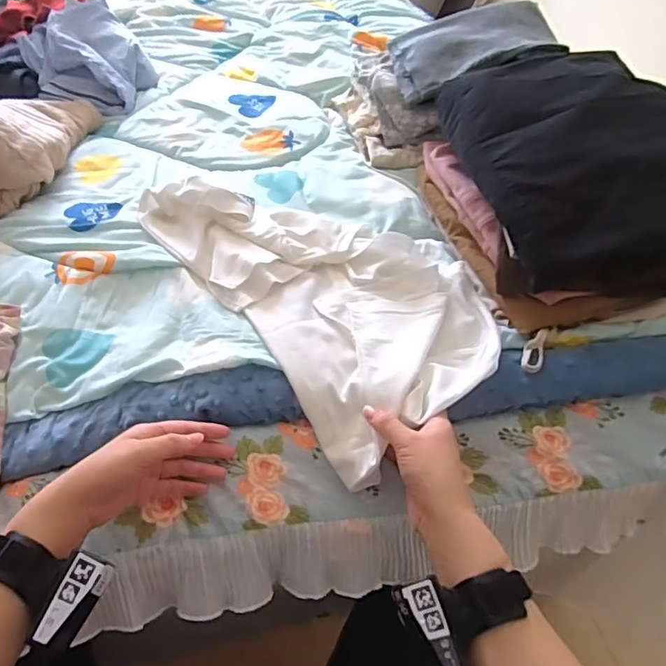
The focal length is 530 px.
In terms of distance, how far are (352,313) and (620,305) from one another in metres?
0.291

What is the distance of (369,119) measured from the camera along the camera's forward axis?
2.901 ft

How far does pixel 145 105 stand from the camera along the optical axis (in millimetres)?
983

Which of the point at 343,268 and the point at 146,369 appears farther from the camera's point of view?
the point at 343,268

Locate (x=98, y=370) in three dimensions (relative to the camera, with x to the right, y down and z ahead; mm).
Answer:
(-257, 40, 546)

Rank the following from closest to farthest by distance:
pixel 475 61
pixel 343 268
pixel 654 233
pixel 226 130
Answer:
pixel 654 233 < pixel 343 268 < pixel 475 61 < pixel 226 130

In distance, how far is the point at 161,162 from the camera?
84.1cm

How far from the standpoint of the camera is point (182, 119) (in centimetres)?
92.5

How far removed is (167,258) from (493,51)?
0.565 meters

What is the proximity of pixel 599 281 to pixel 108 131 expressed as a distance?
81.5cm

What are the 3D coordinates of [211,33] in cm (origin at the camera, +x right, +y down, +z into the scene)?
(-28.3, -68.8, 118.3)

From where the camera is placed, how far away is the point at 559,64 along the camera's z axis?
0.703 metres

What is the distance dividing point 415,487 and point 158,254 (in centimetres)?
43.0

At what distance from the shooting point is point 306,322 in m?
0.607

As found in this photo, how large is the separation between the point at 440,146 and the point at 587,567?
0.712 m

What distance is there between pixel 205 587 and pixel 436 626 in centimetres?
21.7

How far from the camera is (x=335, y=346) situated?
0.585 m

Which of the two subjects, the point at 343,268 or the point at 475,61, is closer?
the point at 343,268

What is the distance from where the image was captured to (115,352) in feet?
1.855

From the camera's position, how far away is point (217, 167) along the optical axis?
0.848 metres

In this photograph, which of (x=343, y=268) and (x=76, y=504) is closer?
(x=76, y=504)

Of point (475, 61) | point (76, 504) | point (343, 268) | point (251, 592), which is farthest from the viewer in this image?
point (475, 61)

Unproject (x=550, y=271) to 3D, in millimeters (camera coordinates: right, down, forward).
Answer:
(214, -63, 575)
